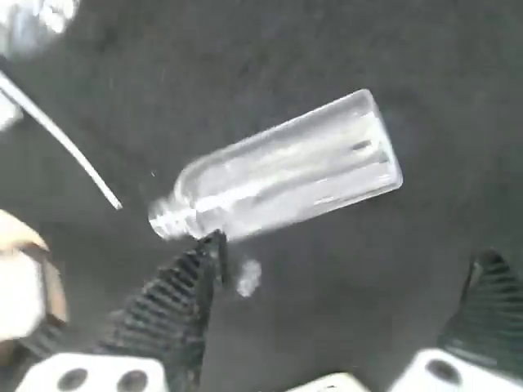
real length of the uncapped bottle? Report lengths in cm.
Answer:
about 13 centimeters
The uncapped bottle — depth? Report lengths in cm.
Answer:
about 19 centimeters
